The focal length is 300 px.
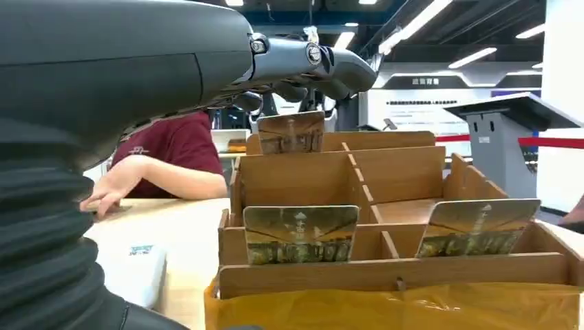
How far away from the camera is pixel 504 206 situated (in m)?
0.144

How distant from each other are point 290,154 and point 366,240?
0.112m

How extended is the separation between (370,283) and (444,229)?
47 mm

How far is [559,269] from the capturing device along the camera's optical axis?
0.158 metres

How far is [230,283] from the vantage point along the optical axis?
0.499 ft

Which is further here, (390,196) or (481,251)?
(390,196)

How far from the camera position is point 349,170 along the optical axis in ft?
0.881

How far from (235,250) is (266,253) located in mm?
32

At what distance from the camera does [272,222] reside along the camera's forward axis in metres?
0.139

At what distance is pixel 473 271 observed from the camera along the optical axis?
0.513 ft

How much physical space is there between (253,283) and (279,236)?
0.103 feet

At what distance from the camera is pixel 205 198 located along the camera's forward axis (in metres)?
0.634

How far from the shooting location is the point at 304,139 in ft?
0.847

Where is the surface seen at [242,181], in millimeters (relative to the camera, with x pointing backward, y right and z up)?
(-261, -49, -13)

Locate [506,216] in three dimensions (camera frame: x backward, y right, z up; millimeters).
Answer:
(-148, 106, -26)

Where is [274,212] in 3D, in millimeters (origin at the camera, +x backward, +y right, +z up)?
(-135, -10, -21)

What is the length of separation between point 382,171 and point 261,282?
0.594ft

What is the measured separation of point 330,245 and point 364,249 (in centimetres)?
4.1

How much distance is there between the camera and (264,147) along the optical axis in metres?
0.254
